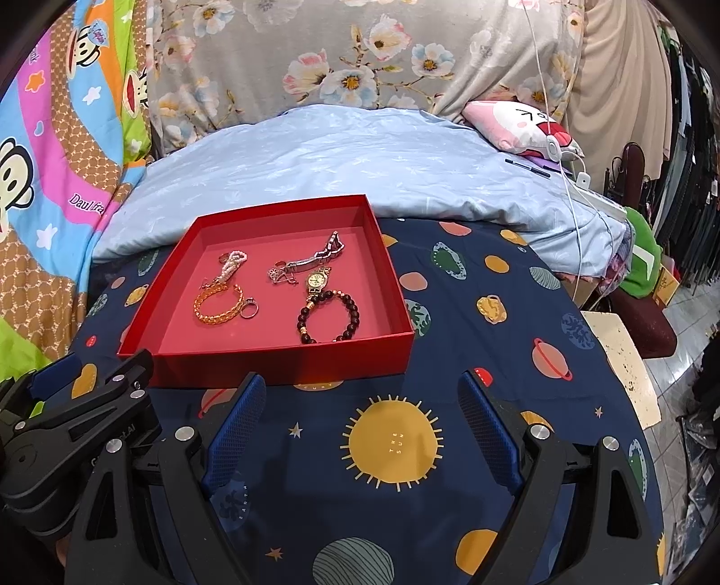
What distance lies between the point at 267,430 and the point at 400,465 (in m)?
0.097

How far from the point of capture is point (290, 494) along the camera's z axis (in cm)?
14.7

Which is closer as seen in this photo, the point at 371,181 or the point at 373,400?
the point at 373,400

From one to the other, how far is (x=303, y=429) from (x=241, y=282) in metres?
0.187

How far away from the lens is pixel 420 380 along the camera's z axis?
20.8cm

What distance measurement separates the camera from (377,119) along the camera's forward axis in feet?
2.679

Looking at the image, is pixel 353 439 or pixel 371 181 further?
pixel 371 181

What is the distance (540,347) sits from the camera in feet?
0.744

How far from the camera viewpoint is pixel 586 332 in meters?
0.236

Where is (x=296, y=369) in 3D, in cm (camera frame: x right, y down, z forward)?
(-4.6, 4.7, 19.0)

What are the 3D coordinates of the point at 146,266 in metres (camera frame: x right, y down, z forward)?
(-0.333, -0.057, 0.336)

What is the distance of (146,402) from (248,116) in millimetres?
1167

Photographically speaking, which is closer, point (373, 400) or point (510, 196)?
point (373, 400)

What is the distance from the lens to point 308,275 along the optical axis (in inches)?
11.05

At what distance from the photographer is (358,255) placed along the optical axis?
1.077 feet

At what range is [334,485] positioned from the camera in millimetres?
153

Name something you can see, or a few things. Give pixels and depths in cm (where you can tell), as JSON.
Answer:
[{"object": "tiled floor", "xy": [693, 315]}, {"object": "pink cartoon pillow", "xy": [518, 124], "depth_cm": 65.6}, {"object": "pale blue quilt", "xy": [360, 158], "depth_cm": 53.3}, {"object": "gold watch", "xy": [317, 281], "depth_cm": 27.6}, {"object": "dark bead bracelet", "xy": [329, 317]}, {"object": "navy planet-print cloth", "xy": [473, 315], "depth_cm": 25.8}]

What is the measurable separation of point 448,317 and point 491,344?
0.159 feet
